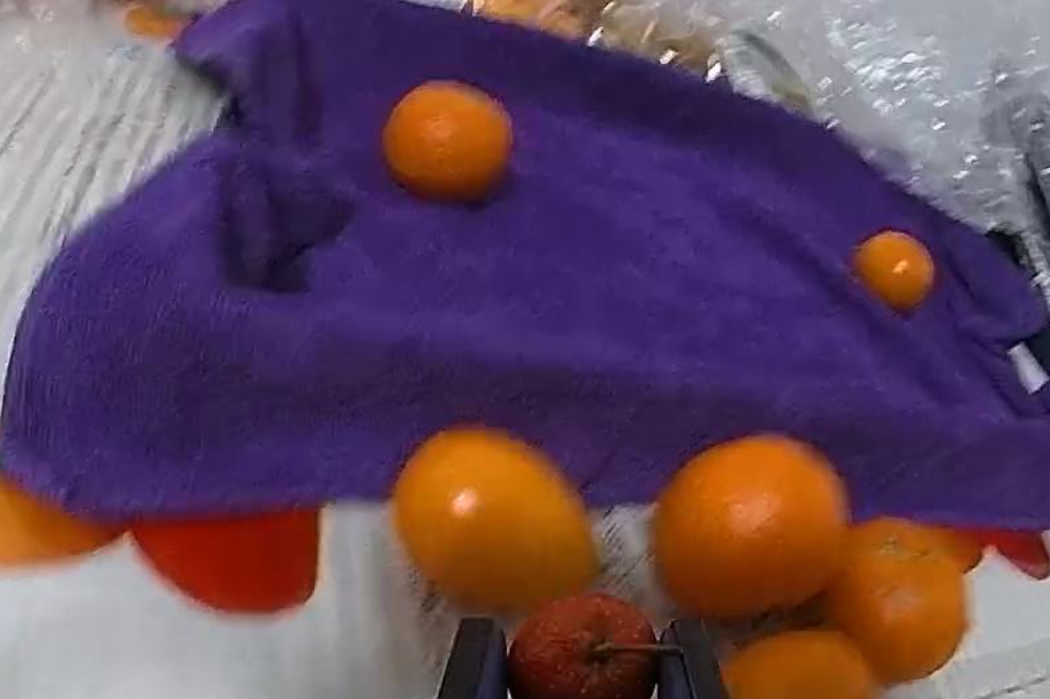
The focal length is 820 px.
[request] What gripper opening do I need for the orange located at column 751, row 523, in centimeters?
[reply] The orange located at column 751, row 523: about 4.4 centimeters.
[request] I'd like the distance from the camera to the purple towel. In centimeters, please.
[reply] Close to 14.1 centimeters.
